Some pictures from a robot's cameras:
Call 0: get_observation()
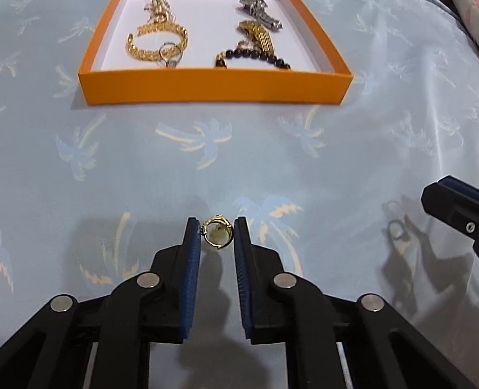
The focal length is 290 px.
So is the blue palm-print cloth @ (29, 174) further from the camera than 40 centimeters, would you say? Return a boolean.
false
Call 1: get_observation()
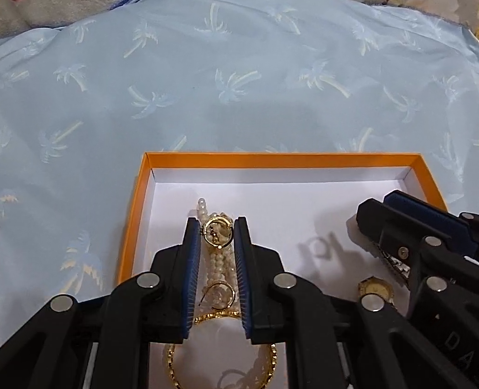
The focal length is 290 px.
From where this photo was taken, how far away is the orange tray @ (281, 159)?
18.7 centimeters
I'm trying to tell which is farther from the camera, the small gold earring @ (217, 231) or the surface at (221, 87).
the surface at (221, 87)
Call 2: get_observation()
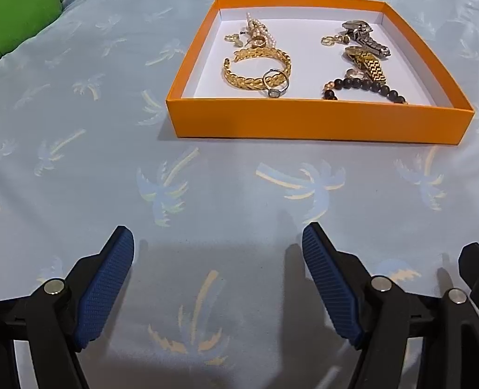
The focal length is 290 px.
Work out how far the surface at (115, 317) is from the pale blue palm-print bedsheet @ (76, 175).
10.4 centimeters
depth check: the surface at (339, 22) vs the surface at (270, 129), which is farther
the surface at (339, 22)
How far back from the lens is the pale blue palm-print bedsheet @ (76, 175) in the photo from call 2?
17.4 centimeters
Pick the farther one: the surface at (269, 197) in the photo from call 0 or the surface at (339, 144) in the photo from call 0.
the surface at (339, 144) in the photo from call 0
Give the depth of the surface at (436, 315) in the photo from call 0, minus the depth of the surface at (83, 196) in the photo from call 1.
-4.4 centimeters
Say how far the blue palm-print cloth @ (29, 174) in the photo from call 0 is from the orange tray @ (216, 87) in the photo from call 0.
14.4 centimeters
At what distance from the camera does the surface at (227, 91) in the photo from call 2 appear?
21.2 centimeters
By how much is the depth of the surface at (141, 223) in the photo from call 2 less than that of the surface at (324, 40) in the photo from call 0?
7.8 centimeters
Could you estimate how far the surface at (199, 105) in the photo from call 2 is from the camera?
16.2 centimeters
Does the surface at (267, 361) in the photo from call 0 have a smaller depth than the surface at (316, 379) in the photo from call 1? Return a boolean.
false
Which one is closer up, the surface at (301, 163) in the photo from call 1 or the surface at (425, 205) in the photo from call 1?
the surface at (425, 205) in the photo from call 1
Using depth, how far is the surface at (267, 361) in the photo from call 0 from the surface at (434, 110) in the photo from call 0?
28.5 centimeters
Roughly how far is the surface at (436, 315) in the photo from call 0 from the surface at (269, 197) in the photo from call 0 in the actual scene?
14.3 centimeters
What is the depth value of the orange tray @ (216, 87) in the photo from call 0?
19.2 centimeters
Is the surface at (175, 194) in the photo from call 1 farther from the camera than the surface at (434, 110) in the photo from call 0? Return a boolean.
false
